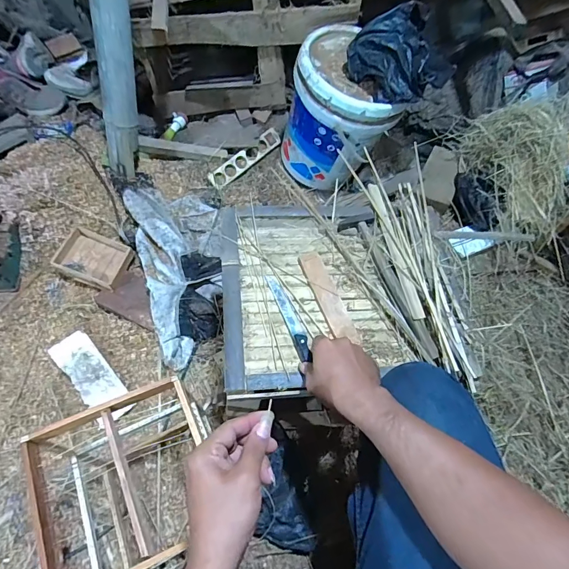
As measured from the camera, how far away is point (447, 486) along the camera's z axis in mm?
353

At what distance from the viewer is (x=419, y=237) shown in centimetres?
69.3

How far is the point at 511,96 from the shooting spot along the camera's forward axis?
4.251 feet

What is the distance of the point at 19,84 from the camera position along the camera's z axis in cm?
124.9

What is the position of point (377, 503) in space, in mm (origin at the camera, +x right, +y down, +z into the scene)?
(109, 256, 445)

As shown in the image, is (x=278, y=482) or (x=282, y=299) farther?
(x=278, y=482)

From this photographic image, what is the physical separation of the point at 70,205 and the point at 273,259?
0.661 m

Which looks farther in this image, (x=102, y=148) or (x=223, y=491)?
(x=102, y=148)

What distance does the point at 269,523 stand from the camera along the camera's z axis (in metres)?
0.707

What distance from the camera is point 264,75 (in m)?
1.212

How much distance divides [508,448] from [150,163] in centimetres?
124.5

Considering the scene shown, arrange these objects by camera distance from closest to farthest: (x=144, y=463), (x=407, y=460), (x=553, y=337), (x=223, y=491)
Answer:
(x=223, y=491), (x=407, y=460), (x=144, y=463), (x=553, y=337)

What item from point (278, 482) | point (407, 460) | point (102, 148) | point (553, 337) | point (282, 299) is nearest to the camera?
point (407, 460)

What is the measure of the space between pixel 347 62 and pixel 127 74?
535 millimetres

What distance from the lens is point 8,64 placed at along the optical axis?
125.3 centimetres

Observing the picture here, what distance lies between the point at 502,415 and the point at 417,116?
1.009 m

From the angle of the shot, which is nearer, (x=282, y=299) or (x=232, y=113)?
(x=282, y=299)

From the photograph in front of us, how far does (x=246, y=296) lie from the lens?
0.623 m

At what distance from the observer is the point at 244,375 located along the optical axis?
1.835 ft

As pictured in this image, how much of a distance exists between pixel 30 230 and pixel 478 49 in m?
1.512

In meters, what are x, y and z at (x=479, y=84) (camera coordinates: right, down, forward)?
(0.683, -0.697, 1.364)

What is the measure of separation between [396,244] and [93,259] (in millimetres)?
737

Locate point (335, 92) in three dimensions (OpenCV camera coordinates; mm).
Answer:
(121, -458, 931)
